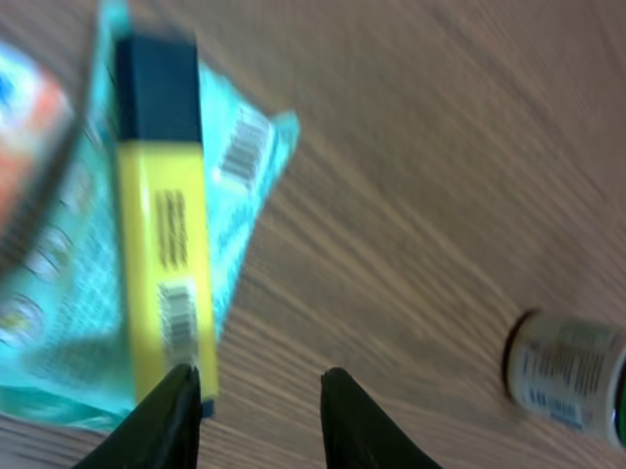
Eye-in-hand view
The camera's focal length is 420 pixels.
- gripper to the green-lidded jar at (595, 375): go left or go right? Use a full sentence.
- The green-lidded jar at (595, 375) is positioned to the gripper's right.
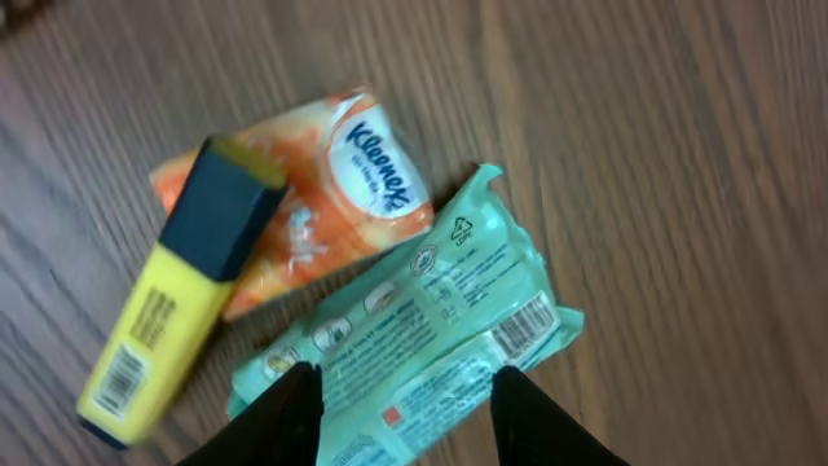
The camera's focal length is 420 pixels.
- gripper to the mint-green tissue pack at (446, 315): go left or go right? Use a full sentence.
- The mint-green tissue pack at (446, 315) is positioned to the gripper's right.
